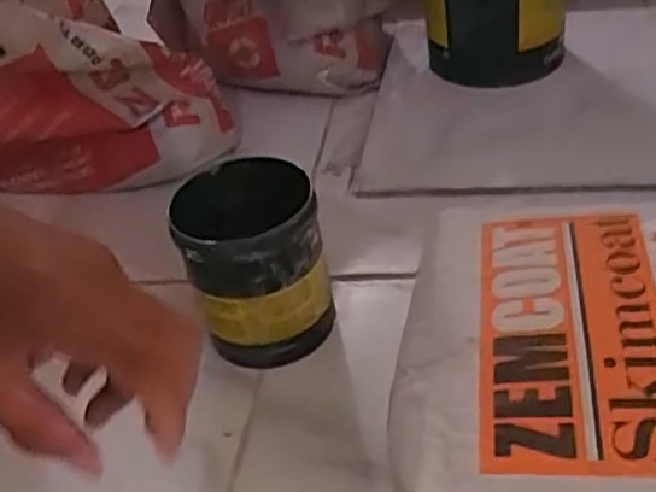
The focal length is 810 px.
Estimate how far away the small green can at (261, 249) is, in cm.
64.0
